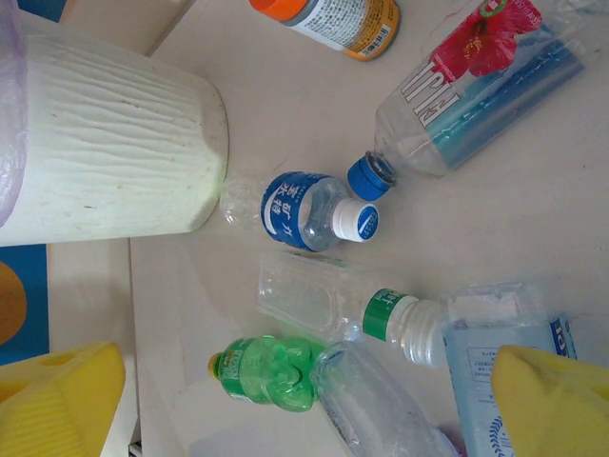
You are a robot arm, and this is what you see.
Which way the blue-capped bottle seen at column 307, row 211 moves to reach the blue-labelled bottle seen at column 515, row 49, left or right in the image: right.
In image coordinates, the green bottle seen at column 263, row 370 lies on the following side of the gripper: left.
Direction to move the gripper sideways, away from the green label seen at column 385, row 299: left.
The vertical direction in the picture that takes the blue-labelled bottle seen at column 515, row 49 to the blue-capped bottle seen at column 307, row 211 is down.
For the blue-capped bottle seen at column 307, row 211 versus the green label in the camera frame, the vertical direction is up.
